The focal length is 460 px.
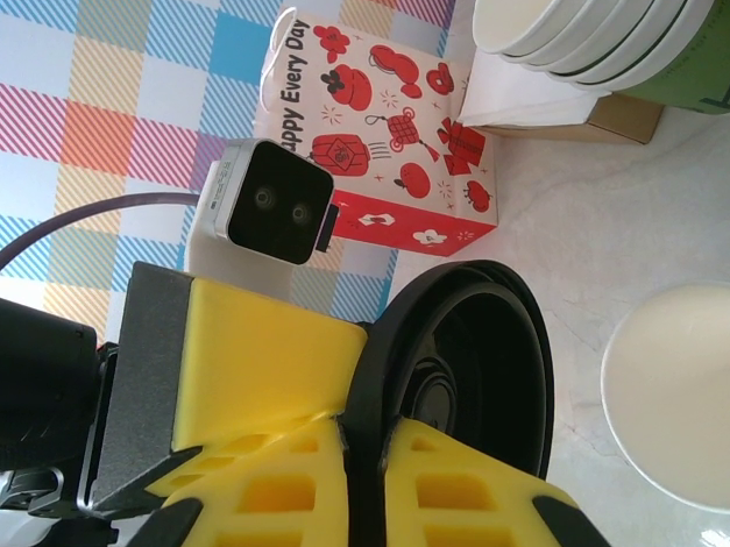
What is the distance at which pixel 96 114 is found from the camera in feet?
2.079

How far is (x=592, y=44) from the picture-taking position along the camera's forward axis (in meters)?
0.223

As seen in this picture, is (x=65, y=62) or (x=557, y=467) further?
(x=65, y=62)

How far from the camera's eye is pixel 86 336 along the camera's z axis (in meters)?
0.191

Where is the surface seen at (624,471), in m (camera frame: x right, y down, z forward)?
(0.182, 0.139, 0.321)

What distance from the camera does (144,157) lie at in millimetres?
663

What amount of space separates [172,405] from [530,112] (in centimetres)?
38.4

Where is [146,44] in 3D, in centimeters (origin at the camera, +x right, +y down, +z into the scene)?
(-30.9, -32.3, 63.7)

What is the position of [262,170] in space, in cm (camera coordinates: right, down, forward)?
(-3.8, -3.9, 17.1)

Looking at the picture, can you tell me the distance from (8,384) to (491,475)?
0.176 m

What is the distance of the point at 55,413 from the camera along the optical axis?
176mm

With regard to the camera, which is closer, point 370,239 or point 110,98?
point 370,239

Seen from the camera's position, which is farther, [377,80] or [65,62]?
[65,62]

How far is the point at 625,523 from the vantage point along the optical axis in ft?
1.029

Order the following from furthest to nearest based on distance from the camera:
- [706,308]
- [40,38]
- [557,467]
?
1. [40,38]
2. [557,467]
3. [706,308]

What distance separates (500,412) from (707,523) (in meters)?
0.224

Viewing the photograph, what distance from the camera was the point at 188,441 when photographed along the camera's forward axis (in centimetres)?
8.3

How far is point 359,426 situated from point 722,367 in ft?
0.798

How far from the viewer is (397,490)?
0.064 meters

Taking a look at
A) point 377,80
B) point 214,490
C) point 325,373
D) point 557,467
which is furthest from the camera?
point 377,80

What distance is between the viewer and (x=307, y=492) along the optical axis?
0.068 metres

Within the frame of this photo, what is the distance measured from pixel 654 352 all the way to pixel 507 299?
13.9cm

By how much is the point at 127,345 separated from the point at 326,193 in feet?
0.354
